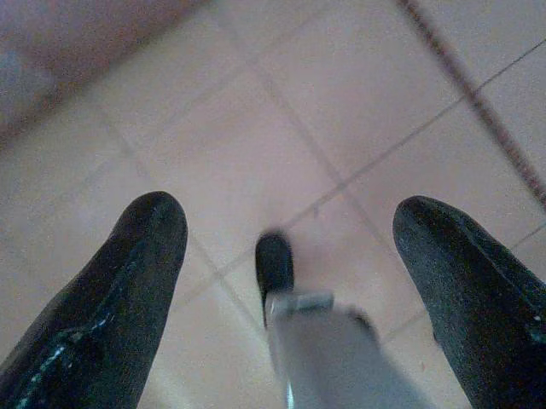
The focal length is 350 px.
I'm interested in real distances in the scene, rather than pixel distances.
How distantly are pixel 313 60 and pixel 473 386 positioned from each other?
0.643 metres

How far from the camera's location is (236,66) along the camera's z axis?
2.106ft

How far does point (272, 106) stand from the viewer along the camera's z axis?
64.4cm

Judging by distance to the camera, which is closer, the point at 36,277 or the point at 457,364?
the point at 457,364

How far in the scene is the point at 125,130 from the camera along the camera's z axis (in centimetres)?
65.0

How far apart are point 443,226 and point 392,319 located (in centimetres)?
63.1

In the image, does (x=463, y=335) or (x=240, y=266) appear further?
(x=240, y=266)

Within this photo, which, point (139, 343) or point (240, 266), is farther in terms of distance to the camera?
point (240, 266)

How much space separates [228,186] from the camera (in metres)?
0.652

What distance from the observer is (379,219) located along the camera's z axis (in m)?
0.646

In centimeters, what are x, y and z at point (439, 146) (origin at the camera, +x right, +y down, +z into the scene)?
(30.2, -10.5, 63.9)

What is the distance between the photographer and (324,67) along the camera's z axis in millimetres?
638

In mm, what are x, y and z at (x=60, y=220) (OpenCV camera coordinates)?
(-410, 31, 660)

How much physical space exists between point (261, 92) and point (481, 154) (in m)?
0.422

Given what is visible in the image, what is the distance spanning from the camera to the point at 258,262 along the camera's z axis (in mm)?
626

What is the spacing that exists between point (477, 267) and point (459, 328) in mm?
15

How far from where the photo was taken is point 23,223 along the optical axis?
0.665 meters

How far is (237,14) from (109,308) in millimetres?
686

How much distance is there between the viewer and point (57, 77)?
52.8 cm

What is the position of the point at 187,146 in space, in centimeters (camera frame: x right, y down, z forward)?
(-16.5, -10.8, 64.9)

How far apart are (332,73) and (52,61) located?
0.447m
